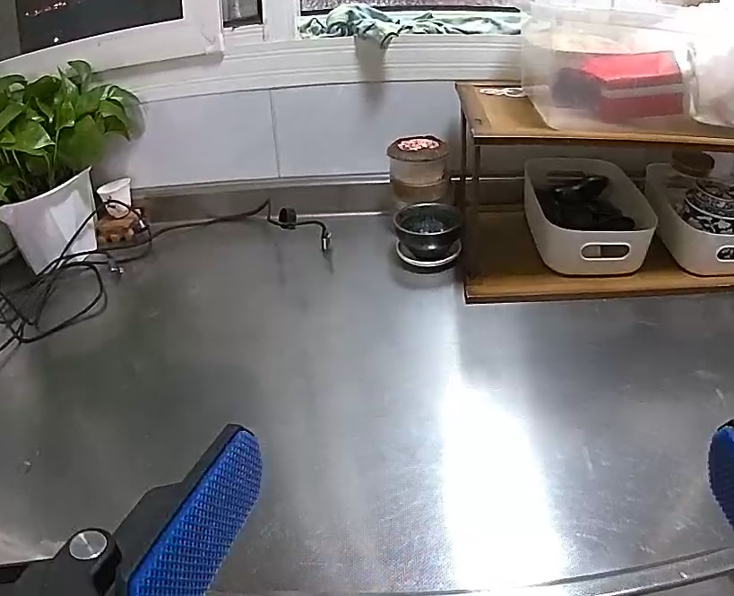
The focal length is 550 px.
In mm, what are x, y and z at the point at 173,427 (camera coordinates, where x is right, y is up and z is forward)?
(-185, -120, 486)

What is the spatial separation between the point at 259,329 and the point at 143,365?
136mm

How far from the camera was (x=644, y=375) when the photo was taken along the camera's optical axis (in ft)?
1.571

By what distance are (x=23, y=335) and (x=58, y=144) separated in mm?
249

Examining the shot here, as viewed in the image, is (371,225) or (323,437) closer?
(323,437)

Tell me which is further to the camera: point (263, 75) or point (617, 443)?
point (263, 75)

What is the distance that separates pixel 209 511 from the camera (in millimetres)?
97

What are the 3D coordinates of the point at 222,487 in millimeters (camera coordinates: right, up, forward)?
(-30, -37, 103)

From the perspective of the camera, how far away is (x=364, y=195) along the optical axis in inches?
30.76

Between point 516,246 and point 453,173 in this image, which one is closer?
point 516,246

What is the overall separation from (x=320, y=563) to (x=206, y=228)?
558 millimetres

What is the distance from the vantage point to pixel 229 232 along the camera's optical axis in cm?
78.3

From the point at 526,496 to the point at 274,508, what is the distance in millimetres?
196

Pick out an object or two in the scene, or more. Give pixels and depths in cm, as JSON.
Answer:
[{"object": "steel counter", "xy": [399, 377], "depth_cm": 51.7}, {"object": "potted plant", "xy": [31, 144], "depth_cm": 57.0}]

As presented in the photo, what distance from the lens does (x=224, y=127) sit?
0.755 m

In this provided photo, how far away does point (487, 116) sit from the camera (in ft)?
1.776

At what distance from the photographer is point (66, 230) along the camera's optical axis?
71.5 centimetres

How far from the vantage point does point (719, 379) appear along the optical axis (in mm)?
456
